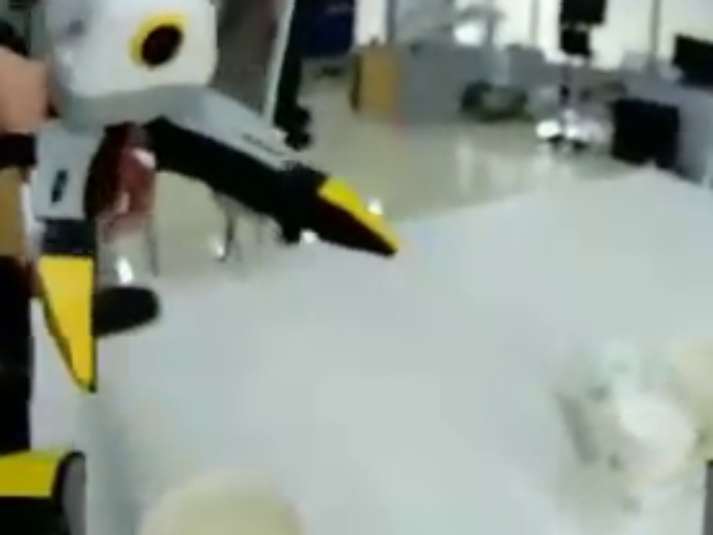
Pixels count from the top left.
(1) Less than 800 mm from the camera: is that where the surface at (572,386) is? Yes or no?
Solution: Yes.
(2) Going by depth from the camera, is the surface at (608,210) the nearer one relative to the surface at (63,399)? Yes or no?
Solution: No.
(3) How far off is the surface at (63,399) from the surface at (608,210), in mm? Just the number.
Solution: 839
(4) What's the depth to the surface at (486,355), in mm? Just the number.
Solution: 490
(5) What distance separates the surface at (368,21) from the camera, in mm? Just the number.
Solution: 5249
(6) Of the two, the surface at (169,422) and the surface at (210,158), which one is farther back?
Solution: surface at (169,422)
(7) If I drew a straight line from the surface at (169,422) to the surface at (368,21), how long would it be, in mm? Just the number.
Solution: 5524
